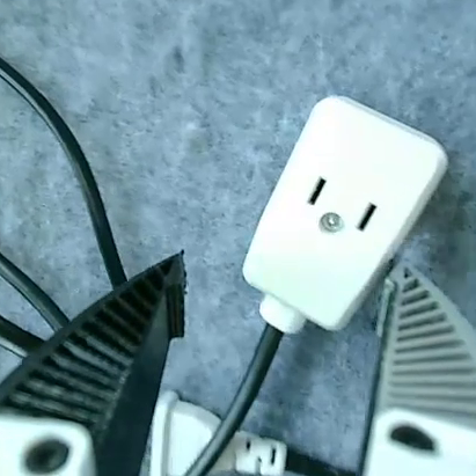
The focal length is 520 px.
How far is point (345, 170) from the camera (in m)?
0.113
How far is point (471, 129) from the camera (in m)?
0.121
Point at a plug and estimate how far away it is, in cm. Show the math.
Pixel: (358, 181)
Edge pixels: (284, 330), (389, 119)
Span in pixels = sqrt((389 - 284)^2 + (330 - 119)^2) = 236 px
Actual span: about 5.6 cm
Distance = focal length * actual span / span in pixels = 520 * 5.6 / 236 = 12.3 cm
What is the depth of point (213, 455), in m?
0.146
